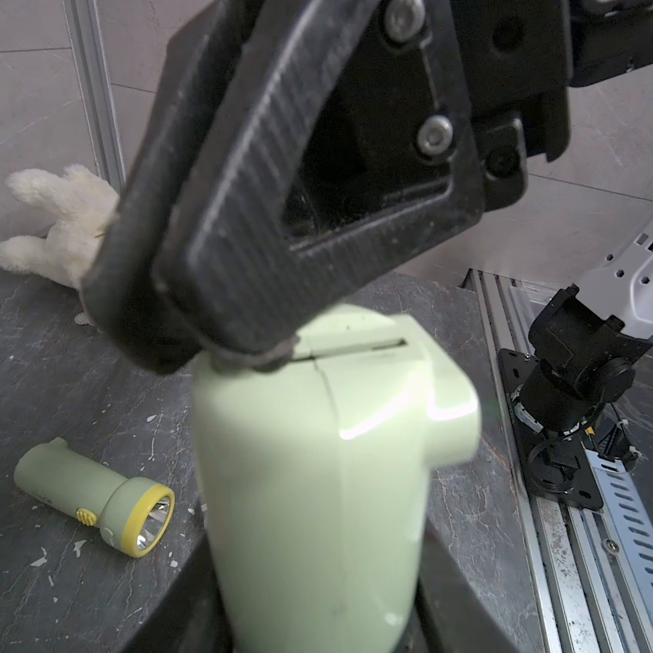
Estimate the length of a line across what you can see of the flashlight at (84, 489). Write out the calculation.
Real span ≈ 12.6 cm
Edge pixels: (21, 458), (165, 529)
Apparent span = √((165 - 21)² + (529 - 458)²) = 161 px
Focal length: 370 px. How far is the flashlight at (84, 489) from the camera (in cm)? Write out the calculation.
Depth = focal length · real span / apparent span = 370 · 12.6 / 161 = 29.0 cm
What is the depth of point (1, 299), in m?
0.464
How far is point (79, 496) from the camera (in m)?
0.272
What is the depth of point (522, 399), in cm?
42.0
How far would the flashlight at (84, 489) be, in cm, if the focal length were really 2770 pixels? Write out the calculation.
Depth = focal length · real span / apparent span = 2770 · 12.6 / 161 = 216.8 cm
